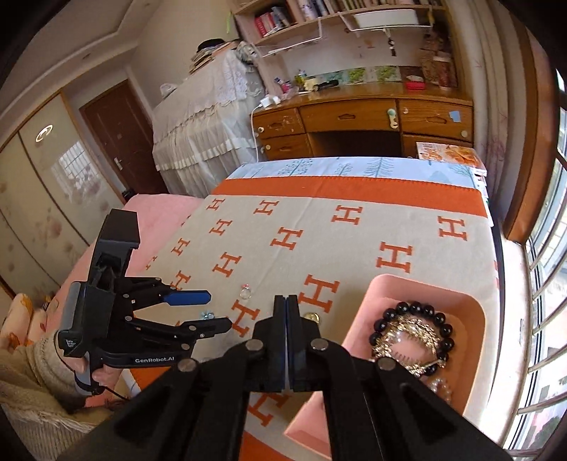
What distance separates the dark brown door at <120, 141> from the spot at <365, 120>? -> approximately 327.1 cm
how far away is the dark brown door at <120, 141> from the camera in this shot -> approximately 224.0 cm
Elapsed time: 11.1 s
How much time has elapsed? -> 11.1 seconds
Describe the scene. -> A fisheye view shows a bedroom with a cream and orange patterned cloth spread over a flat surface, holding a pink tray of jewelry and a few small items. A person's hand holds a black gripper device on the left. Behind are a wooden desk with drawers, shelves of books and a brown door, with a window on the right.
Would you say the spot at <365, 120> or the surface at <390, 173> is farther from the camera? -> the spot at <365, 120>
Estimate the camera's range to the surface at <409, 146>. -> approximately 77.1 cm
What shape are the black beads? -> The black beads are round.
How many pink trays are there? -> There is one pink tray.
